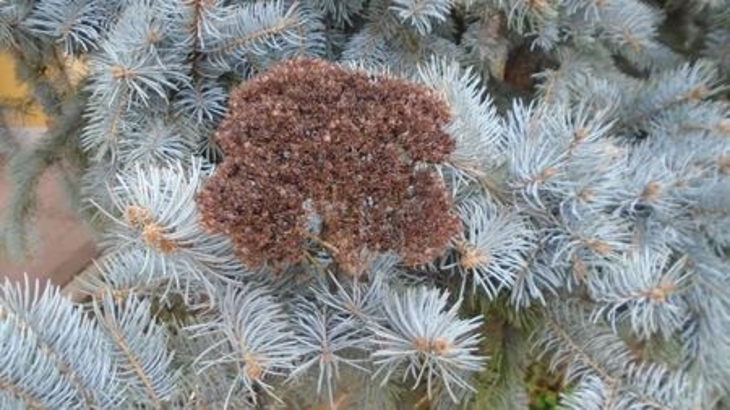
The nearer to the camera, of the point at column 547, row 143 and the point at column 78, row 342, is the point at column 78, row 342.
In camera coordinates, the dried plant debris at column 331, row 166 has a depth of 573 mm.
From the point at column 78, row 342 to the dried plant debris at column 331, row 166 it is 162 mm.
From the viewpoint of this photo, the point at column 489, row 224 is 668 mm away.
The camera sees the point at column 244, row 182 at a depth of 572 mm.
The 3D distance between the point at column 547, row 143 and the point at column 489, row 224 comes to 69 mm.
